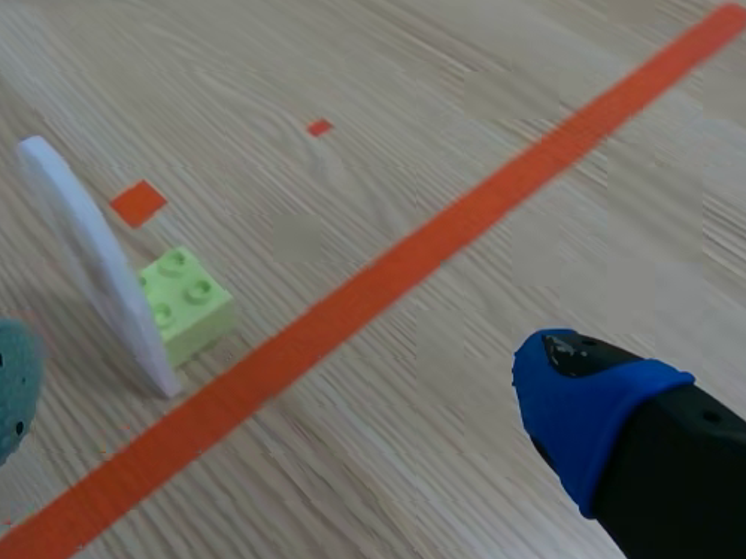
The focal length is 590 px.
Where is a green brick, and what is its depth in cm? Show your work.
Position in the image: (185, 297)
Edges: (155, 261), (210, 343)
Apparent size = √((210 − 155)² + (343 − 261)²) = 99 px
Physical size ≈ 3.6 cm
Distance from the camera = focal length × physical size / apparent size = 590 × 3.6 / 99 = 21.5 cm
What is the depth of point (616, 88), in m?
0.29
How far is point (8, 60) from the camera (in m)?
0.31
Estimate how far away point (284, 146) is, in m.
0.27
